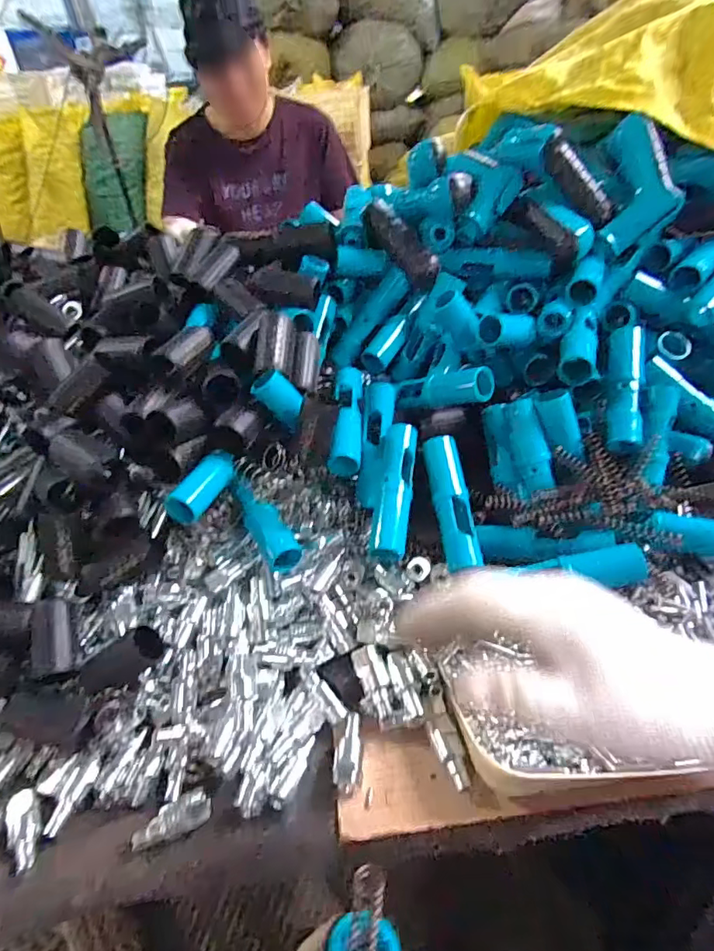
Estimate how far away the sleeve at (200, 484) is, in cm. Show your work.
Edges: (231, 456), (171, 518)
True size ≈ 7.3 cm
Apparent size = √((231 − 171)² + (518 − 456)²) = 86 px
Focal length ≈ 510 px
Depth = focal length × true size ÷ apparent size = 510 × 7.3 ÷ 86 = 43.3 cm
